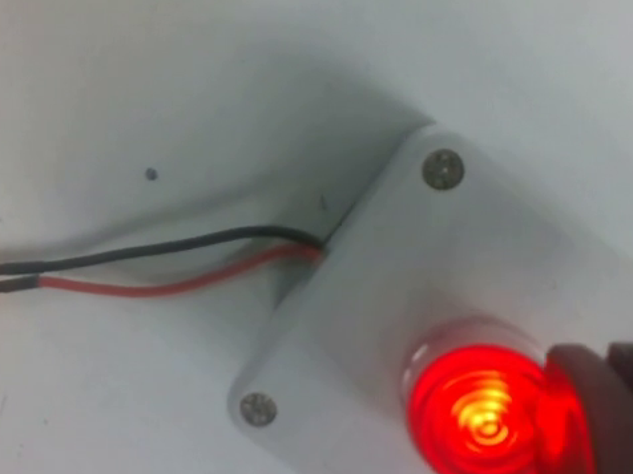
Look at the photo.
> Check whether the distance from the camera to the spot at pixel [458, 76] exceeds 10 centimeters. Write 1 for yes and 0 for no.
1
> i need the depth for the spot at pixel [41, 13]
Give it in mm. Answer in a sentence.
From the viewpoint of this photo, the spot at pixel [41, 13] is 216 millimeters away.
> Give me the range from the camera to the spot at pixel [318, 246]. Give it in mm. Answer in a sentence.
The range from the camera to the spot at pixel [318, 246] is 216 millimeters.
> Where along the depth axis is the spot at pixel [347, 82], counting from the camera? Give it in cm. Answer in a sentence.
The estimated depth of the spot at pixel [347, 82] from the camera is 21.1 centimeters.
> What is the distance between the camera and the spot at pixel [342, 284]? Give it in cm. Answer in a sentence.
The spot at pixel [342, 284] appears at a camera distance of 15.2 centimeters.
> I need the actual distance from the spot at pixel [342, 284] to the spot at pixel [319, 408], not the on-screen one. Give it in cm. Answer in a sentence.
The segment joining the spot at pixel [342, 284] and the spot at pixel [319, 408] has a length of 2.5 centimeters.
